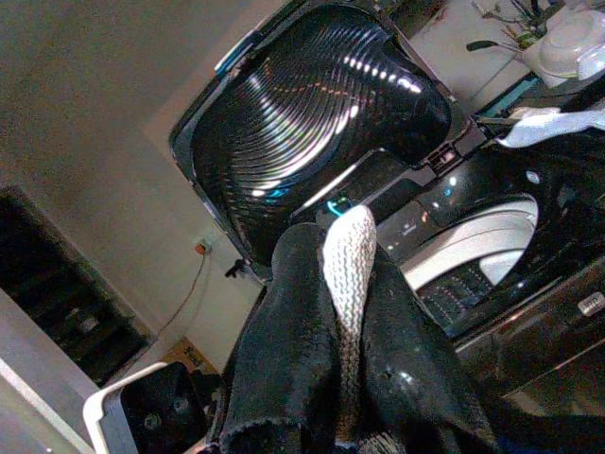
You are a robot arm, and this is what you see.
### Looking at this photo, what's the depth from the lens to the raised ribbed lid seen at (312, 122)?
It's roughly 665 mm from the lens.

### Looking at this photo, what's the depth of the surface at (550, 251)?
It's roughly 373 mm from the lens.

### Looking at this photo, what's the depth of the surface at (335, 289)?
It's roughly 66 mm from the lens.

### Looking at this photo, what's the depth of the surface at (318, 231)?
It's roughly 84 mm from the lens.

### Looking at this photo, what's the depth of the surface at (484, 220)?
It's roughly 602 mm from the lens.

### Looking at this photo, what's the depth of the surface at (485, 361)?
It's roughly 321 mm from the lens.

